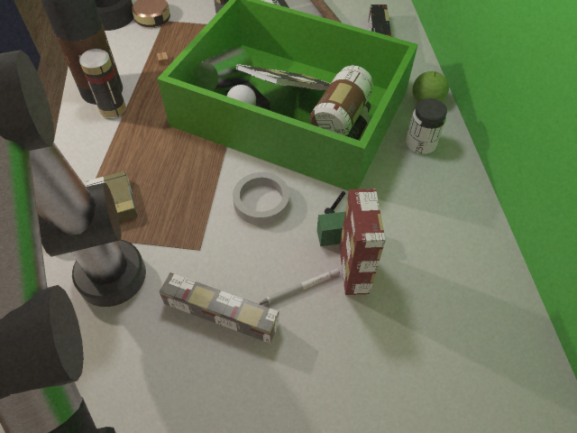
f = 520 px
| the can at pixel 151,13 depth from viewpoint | 119.3 cm. |
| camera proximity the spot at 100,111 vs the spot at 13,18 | The spot at 100,111. |
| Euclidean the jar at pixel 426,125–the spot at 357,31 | 24.8 cm. |
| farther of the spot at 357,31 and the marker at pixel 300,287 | The spot at 357,31. |
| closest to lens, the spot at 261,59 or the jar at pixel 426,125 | The jar at pixel 426,125. |
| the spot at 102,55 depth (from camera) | 95.1 cm. |
